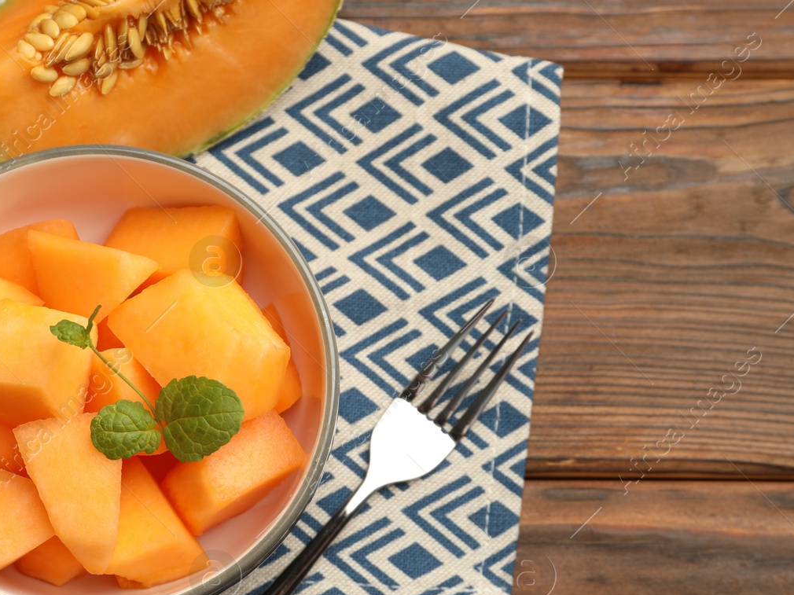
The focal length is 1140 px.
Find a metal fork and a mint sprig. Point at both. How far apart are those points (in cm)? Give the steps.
Metal fork: at (385, 465), depth ~ 38.5 cm
Mint sprig: at (168, 416), depth ~ 33.0 cm
Gap in the image plane ~ 6.6 cm
Depth gap = 38.5 - 33.0 = 5.5 cm
Straight-line distance = sqrt(gap in the image plane**2 + depth gap**2) = sqrt(6.6**2 + 5.5**2) = 8.6 cm
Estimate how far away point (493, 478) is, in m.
0.394
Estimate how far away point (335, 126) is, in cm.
40.5
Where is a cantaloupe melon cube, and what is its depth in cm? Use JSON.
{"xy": [204, 337], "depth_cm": 33.3}
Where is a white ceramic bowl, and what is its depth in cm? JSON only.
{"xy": [93, 214], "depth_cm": 37.7}
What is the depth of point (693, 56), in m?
0.417
